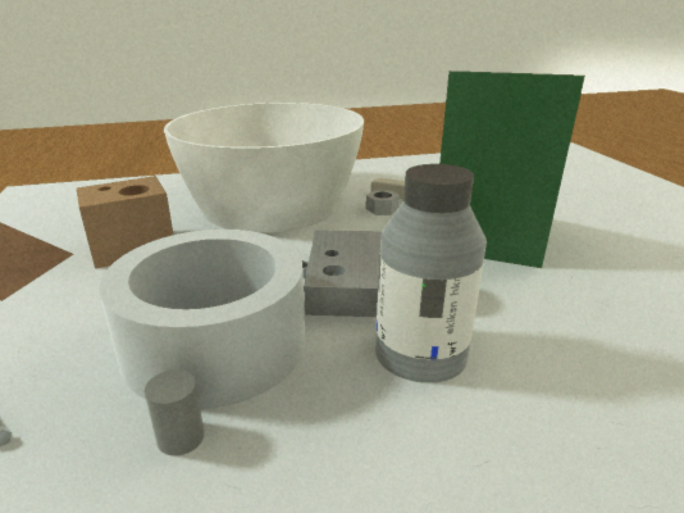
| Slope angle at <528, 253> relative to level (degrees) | 90 |
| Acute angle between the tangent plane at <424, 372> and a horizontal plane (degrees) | 90 |
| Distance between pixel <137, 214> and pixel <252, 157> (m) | 0.09 |
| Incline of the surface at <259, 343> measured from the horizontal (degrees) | 90 |
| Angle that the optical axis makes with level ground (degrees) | 27 |
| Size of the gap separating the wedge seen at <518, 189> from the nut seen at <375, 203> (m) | 0.05 |
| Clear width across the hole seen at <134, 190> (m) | 0.02 |
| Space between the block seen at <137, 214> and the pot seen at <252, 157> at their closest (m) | 0.02 |
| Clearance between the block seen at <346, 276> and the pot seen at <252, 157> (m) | 0.04 |
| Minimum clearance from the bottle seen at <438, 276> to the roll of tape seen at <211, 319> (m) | 0.04 |
